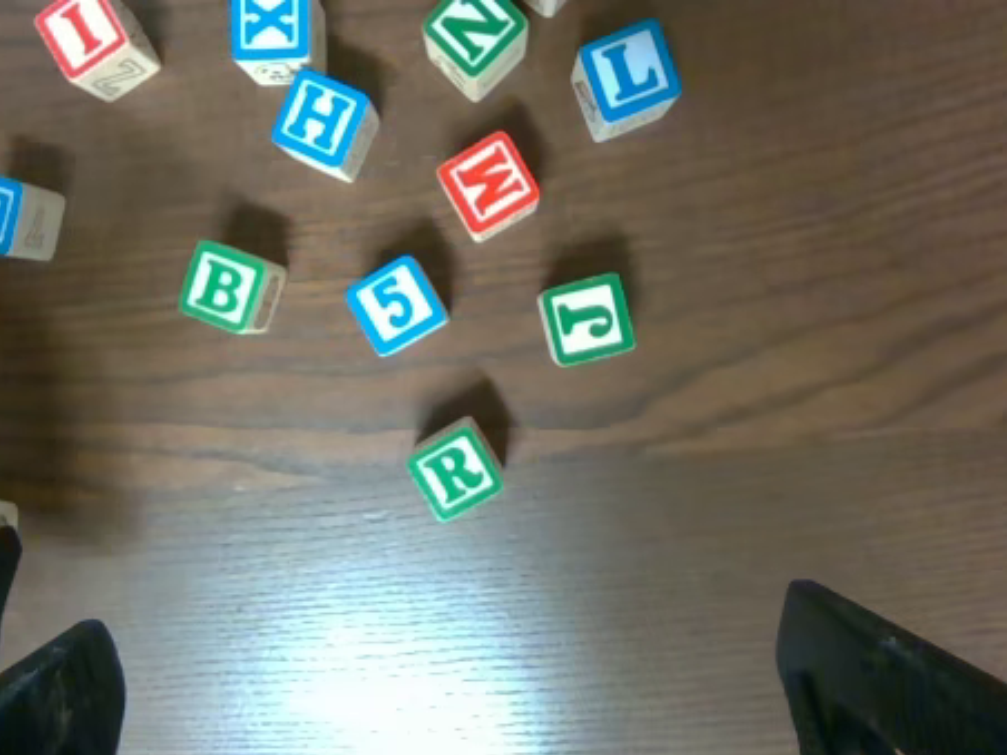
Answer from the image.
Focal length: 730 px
To close the gap between the green-lettered cube at (x=232, y=292) and the green block at (x=455, y=466) by moving only the green-lettered cube at (x=232, y=292), which way should the arm slide it in the image, left or right?
Answer: Right.
Which side of centre would the green-lettered cube at (x=232, y=292) appear on in a copy of this photo wrongly mirrored left-to-right once, left or right?
Answer: Right.
